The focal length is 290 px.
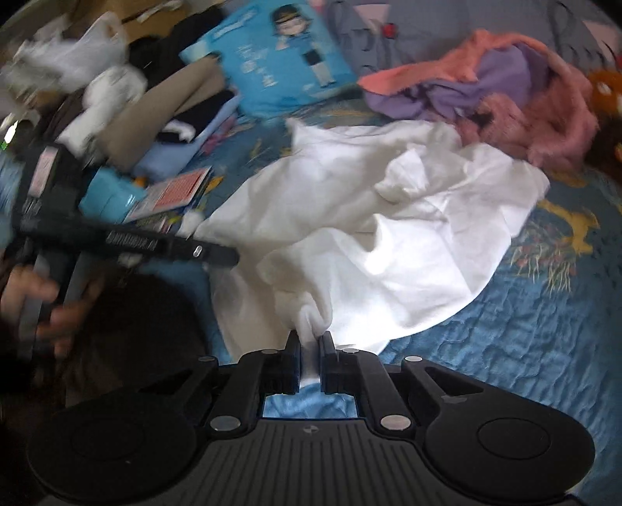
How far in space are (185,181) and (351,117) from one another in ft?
1.196

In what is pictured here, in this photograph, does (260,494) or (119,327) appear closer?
(260,494)

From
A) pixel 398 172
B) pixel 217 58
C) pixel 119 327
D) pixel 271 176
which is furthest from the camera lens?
pixel 217 58

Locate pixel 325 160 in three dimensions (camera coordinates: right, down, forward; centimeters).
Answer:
(1.8, -15.3, 38.0)

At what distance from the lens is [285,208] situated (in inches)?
12.47

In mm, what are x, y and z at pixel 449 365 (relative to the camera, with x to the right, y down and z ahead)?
(107, 74, 200)

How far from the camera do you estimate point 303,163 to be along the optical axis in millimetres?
358

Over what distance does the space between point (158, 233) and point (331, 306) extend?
4.71 inches

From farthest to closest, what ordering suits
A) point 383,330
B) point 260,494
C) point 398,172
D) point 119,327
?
1. point 398,172
2. point 119,327
3. point 383,330
4. point 260,494

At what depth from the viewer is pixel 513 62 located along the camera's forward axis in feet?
0.877

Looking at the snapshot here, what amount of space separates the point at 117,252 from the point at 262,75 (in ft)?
2.183

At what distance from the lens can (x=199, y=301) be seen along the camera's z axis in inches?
11.92

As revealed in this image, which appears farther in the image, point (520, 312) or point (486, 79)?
point (486, 79)

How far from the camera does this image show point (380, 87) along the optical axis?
450 millimetres

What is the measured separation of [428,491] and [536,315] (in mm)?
240

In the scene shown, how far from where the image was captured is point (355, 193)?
0.335 meters

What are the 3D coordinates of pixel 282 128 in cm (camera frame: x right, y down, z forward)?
(-7.7, -36.7, 67.8)

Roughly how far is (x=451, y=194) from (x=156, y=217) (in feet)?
1.539

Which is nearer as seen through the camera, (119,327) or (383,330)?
(383,330)

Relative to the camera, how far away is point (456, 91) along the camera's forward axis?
33.3cm

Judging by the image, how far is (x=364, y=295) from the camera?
16.5 cm

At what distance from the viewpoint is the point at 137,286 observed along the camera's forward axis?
0.829 feet

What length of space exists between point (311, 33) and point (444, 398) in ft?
2.653
